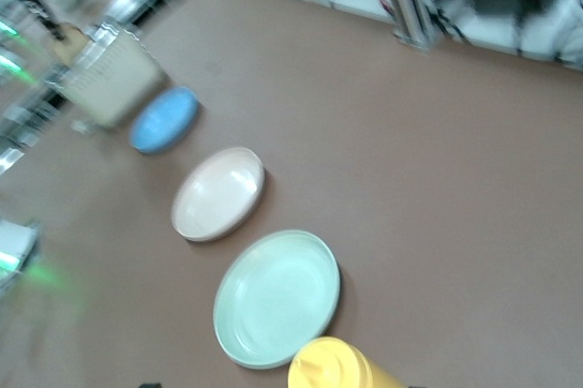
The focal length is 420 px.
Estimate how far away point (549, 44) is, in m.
0.580
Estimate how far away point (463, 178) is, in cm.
54.5
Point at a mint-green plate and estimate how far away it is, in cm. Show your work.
Position in the image: (279, 292)
Edges: (220, 344), (331, 251)
Span in the image = sqrt((331 - 220)^2 + (344 - 251)^2) = 145 px
Physical span: about 19.6 cm
Distance = focal length * physical span / span in the image = 420 * 19.6 / 145 = 56.8 cm
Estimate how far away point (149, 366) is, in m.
0.647
